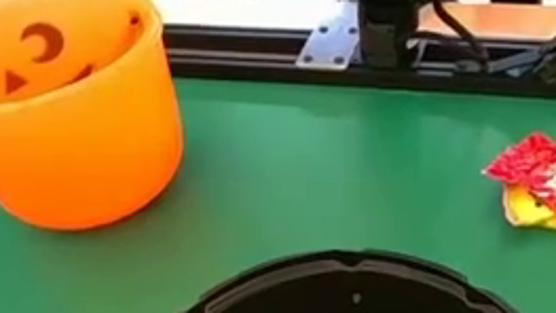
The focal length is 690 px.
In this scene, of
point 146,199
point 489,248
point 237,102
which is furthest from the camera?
point 237,102

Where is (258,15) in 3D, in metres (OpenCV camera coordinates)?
(-0.017, -0.148, 0.759)

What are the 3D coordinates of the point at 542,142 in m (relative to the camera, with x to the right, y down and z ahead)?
(0.207, -0.012, 0.517)

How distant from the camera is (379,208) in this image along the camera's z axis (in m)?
0.52

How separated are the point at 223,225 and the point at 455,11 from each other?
0.36m

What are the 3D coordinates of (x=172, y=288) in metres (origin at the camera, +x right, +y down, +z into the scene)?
(-0.072, 0.093, 0.488)

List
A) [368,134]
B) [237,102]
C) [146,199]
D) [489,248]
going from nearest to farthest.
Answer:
[489,248], [146,199], [368,134], [237,102]

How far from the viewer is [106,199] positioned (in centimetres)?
52.3

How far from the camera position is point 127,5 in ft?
1.88

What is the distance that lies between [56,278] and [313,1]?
0.41 meters

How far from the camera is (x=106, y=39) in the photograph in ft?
1.96

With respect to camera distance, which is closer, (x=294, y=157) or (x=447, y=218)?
(x=447, y=218)

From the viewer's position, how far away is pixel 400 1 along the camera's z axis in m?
0.60

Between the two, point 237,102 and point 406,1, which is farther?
point 237,102

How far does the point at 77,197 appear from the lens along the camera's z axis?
513 mm

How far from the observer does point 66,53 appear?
60.7 centimetres

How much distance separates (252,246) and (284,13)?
33.0 cm

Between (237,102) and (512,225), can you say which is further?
(237,102)

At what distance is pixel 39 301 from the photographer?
501 mm

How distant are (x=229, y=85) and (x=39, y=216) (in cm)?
22.8

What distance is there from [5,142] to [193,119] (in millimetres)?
203

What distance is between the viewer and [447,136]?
1.871 feet

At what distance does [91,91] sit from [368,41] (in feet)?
0.86
